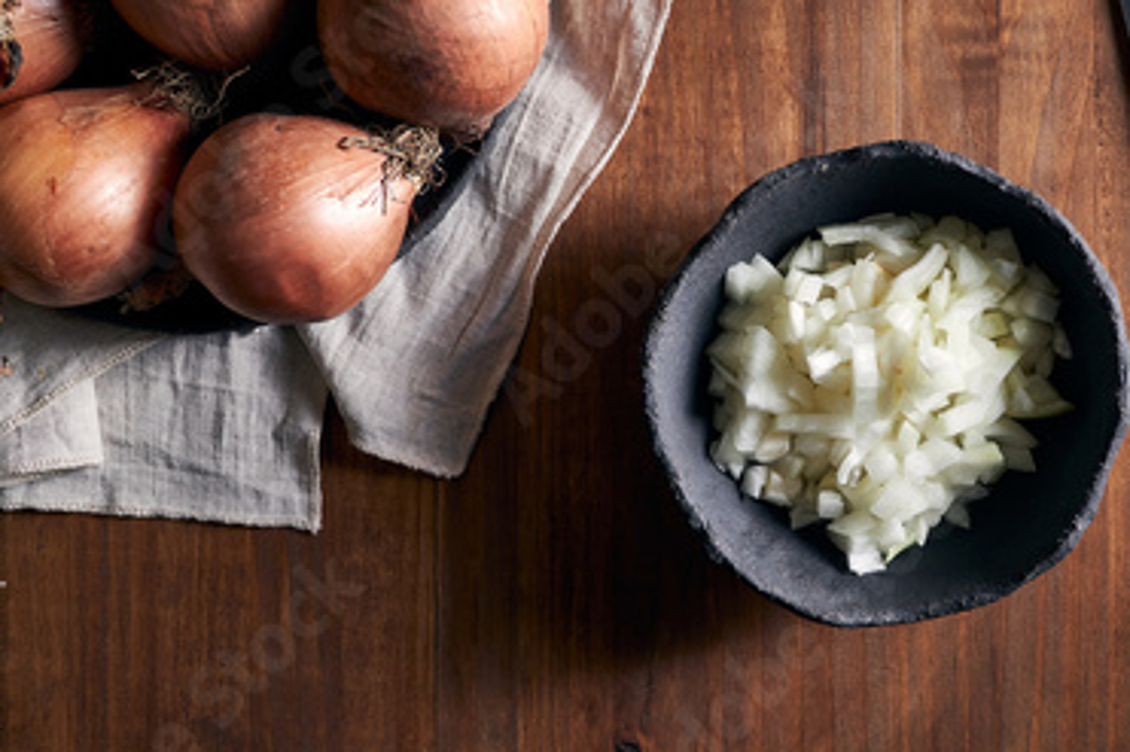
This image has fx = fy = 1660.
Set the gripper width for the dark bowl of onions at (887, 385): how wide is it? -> 0.164 meters
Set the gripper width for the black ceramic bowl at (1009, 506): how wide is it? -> 0.162 meters
